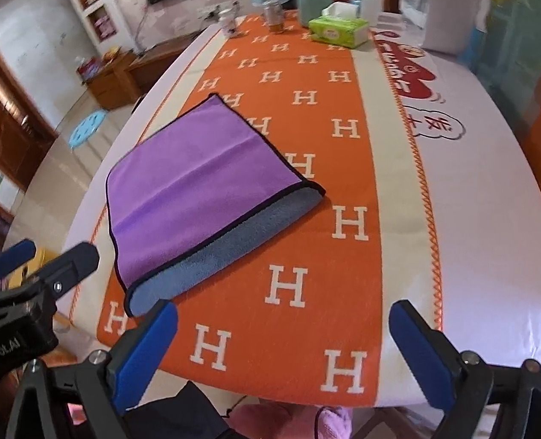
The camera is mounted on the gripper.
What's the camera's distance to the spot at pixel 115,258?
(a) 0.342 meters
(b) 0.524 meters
(a) 0.342 meters
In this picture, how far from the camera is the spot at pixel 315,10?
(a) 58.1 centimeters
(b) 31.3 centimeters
(a) 58.1 centimeters
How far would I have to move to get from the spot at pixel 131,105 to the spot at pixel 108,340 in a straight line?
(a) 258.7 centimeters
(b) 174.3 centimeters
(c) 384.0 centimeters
(a) 258.7 centimeters
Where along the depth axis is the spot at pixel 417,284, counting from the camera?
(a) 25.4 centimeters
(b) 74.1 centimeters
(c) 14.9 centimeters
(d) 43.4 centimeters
(a) 25.4 centimeters
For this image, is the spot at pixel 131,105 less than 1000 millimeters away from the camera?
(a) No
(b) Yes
(a) No
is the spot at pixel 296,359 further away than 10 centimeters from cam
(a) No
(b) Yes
(b) Yes
